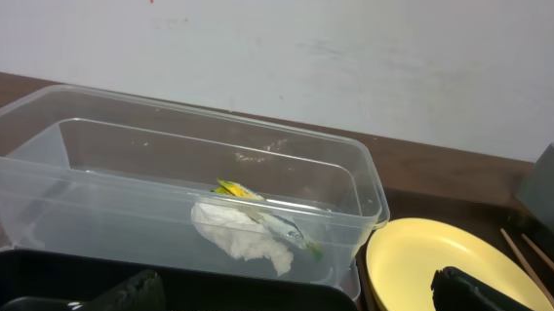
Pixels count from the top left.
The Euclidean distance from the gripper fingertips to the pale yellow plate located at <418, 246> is 12.3 inches.
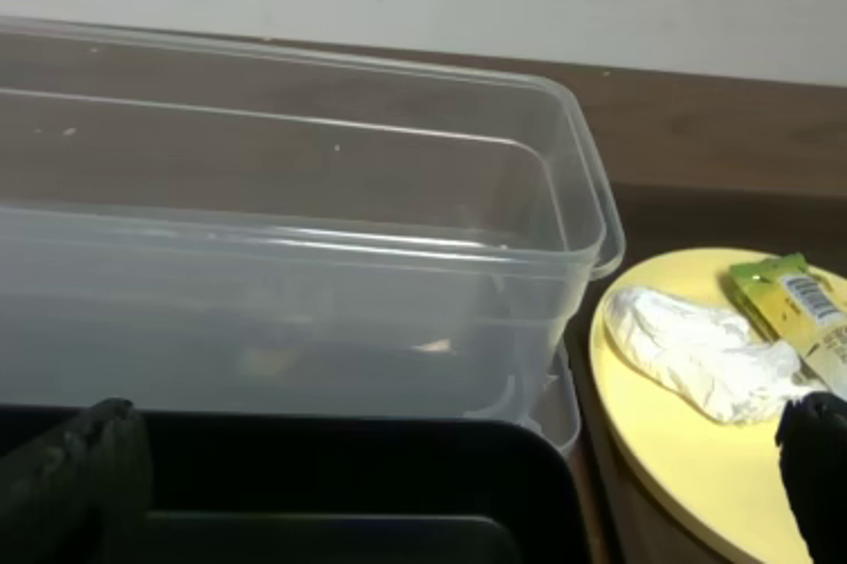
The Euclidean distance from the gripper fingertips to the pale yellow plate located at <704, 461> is 9.0 inches.
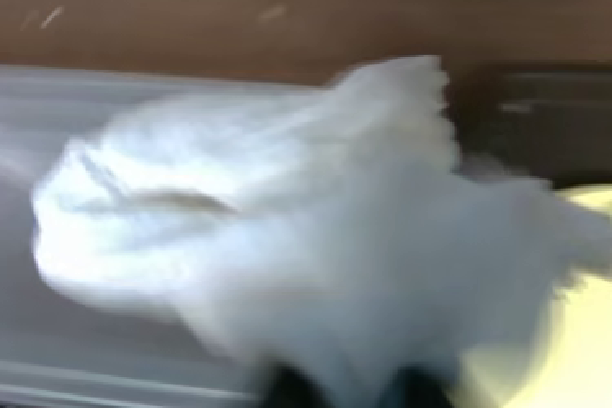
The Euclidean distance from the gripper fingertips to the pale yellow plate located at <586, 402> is 8.9 inches.
